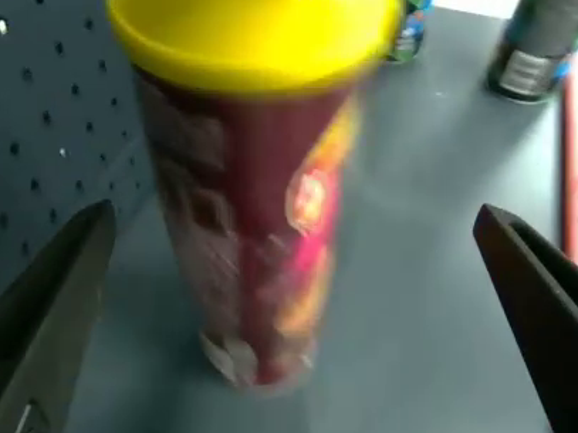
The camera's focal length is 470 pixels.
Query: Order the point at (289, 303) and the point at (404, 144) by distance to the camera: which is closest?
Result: The point at (289, 303) is nearer the lens.
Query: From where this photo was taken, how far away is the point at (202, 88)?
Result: About 10.1 centimetres.
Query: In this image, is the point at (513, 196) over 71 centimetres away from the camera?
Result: no
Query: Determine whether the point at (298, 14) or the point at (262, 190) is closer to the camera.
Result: The point at (298, 14) sits closer.
